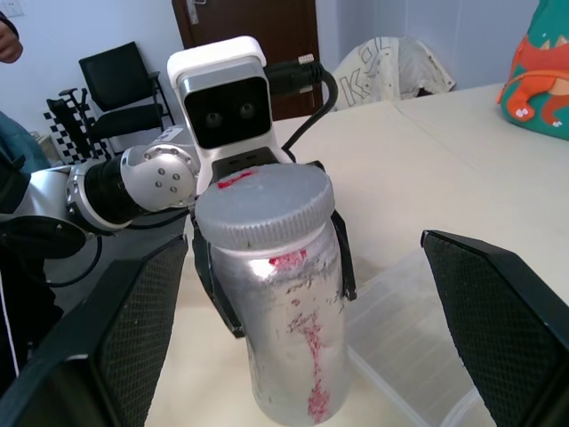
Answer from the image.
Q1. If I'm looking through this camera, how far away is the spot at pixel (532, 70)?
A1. Around 522 mm

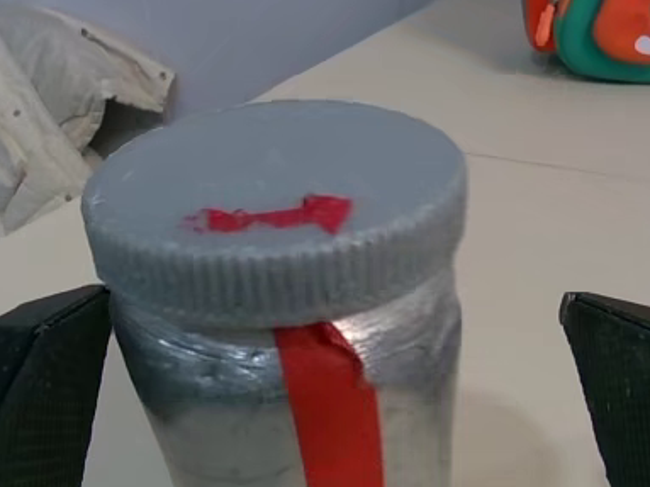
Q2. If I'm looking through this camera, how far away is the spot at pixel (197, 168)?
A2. Around 93 mm

